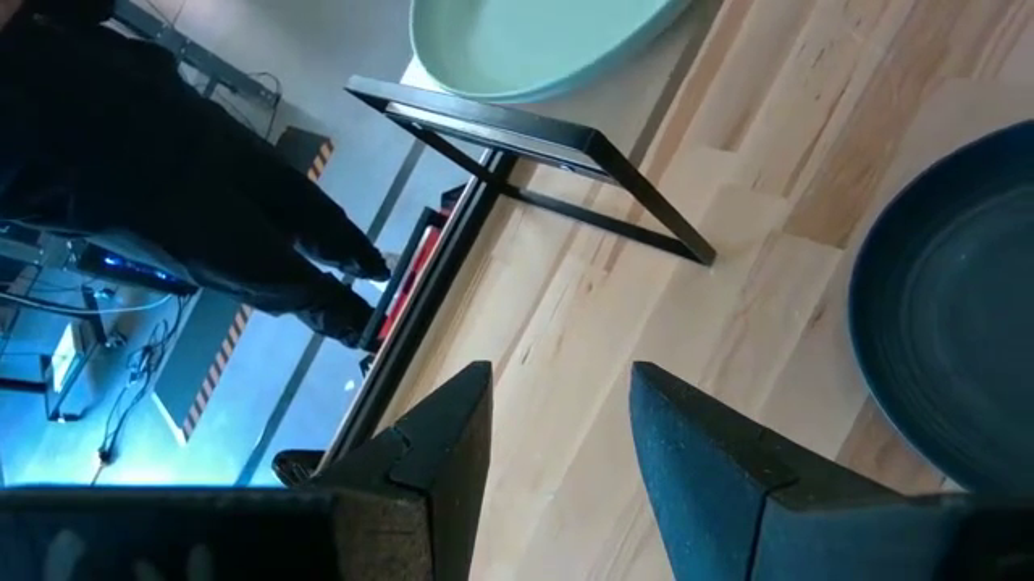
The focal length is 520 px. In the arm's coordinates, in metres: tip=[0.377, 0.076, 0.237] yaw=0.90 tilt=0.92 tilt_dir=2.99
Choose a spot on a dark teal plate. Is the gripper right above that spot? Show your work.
Dark teal plate: pixel (970, 325)
Spot straight below the gripper: (775, 472)
Gap right in the picture ~ 0.106 m
Gap up in the picture ~ 0.065 m
Picture right, in the arm's axes = (cos(yaw), sin(yaw)) = (cos(0.90), sin(0.90)) = (0.622, 0.783)
Picture up, in the arm's axes = (-sin(yaw), cos(yaw)) = (-0.783, 0.622)
Move = gap right * picture right + gap up * picture up = 0.106 * (0.622, 0.783) + 0.065 * (-0.783, 0.622) = (0.015, 0.123) m
Goal = tip + move = (0.377, 0.076) + (0.015, 0.123) = (0.392, 0.199) m
Length of the move = sqrt(0.015**2 + 0.123**2) = 0.124 m
Lined up (within 0.02 m)? 0.124 >= 0.02, so no
